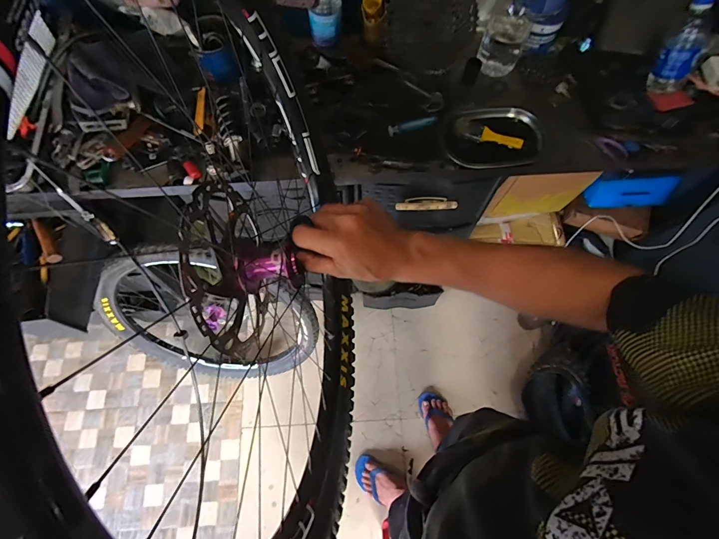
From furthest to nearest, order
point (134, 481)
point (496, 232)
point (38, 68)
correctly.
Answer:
point (134, 481) > point (496, 232) > point (38, 68)

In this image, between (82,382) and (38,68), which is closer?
(38,68)

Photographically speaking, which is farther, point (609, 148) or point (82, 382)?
point (82, 382)

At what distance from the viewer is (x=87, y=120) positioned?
2.276 feet

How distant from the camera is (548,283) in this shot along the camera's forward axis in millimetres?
371

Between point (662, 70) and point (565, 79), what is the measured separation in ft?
0.577

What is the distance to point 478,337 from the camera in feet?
4.929

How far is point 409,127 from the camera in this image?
2.501 feet

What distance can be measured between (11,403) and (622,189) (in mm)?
1292

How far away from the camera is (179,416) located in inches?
55.10

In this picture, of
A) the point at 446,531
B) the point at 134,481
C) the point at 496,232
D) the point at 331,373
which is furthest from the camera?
the point at 134,481

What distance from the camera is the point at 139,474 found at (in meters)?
1.307

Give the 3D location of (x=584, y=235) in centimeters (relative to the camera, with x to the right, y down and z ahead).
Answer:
(74.6, -11.3, 119.9)

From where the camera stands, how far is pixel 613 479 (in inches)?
9.14

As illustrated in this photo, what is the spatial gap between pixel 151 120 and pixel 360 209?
0.592 metres

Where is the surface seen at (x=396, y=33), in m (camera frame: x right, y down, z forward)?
(0.082, -0.529, 0.809)

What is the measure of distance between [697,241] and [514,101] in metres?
0.549

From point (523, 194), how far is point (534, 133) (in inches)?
8.96

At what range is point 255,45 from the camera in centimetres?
46.0

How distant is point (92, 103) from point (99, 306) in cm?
65.1

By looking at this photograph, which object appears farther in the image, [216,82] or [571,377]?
[571,377]

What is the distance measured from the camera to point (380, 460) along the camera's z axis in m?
1.284

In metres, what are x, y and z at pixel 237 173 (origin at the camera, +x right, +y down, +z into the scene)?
(-0.237, -0.187, 0.704)
